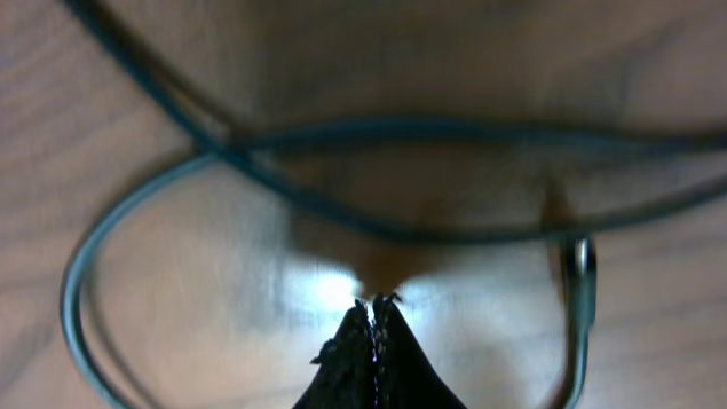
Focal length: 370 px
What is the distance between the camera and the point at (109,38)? 8.7cm
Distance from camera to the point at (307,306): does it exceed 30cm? no
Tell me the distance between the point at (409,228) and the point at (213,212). 5.4cm
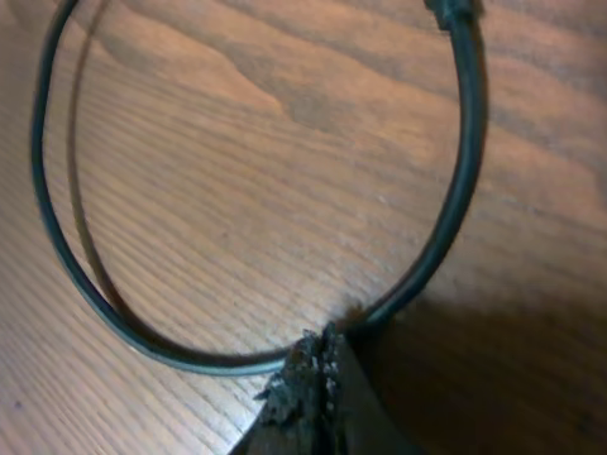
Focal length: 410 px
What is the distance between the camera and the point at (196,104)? 13.7cm
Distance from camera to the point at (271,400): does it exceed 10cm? no
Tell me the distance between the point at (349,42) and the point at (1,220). 15.6cm
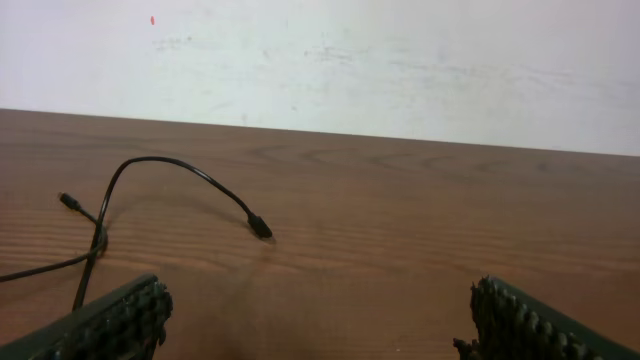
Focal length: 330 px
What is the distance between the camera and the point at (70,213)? 34.9cm
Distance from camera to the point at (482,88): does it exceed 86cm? no
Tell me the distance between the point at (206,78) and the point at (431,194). 41.1cm
